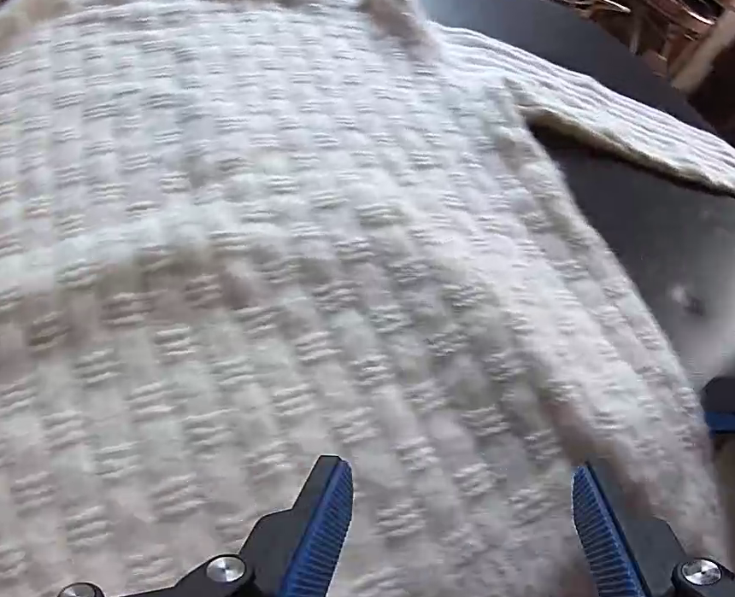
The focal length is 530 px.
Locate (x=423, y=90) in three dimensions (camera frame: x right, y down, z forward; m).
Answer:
(0.033, -0.137, 0.326)

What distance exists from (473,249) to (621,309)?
89 mm

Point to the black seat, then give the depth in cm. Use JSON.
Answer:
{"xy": [718, 275], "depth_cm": 32.7}

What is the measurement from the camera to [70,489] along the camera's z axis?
14.0cm

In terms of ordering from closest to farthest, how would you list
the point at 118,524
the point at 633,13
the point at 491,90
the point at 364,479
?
the point at 118,524
the point at 364,479
the point at 491,90
the point at 633,13

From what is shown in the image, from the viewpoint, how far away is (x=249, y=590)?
0.07 meters

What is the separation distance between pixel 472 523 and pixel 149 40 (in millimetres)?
327

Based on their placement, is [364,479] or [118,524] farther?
[364,479]

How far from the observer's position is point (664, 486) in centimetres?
18.6

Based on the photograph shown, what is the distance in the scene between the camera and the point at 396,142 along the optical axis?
11.04 inches

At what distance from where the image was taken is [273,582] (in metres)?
0.08

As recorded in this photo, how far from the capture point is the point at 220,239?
204 millimetres

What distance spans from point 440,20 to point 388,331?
0.38 meters

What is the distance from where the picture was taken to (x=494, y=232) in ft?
0.85

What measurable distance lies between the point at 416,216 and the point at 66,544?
0.654 ft

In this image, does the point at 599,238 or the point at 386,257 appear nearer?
the point at 386,257

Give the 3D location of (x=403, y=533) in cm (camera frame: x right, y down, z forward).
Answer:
(1.0, 7.7, 16.0)

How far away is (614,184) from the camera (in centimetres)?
34.8
